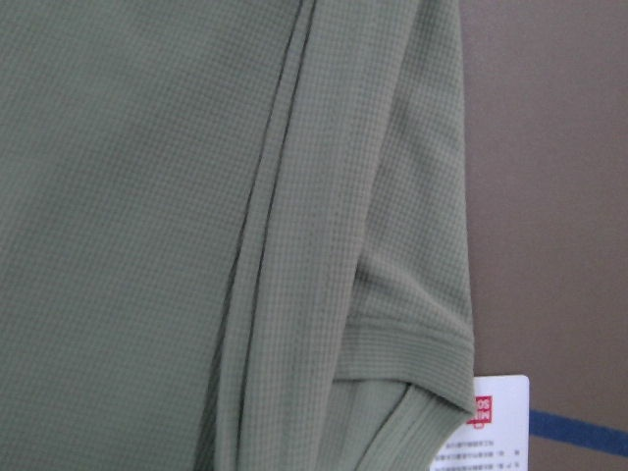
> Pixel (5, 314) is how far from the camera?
Around 14.2 cm.
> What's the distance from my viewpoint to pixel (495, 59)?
Maybe 18.2 cm.
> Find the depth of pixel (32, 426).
Maybe 14.2 cm.
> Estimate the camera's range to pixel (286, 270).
Approximately 15.9 cm.
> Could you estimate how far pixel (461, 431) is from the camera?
I'd estimate 17.1 cm.
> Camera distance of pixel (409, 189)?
Maybe 17.3 cm.
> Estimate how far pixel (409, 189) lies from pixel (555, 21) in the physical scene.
Roughly 9.7 cm.
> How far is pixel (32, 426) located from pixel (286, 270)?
Looks like 9.3 cm.
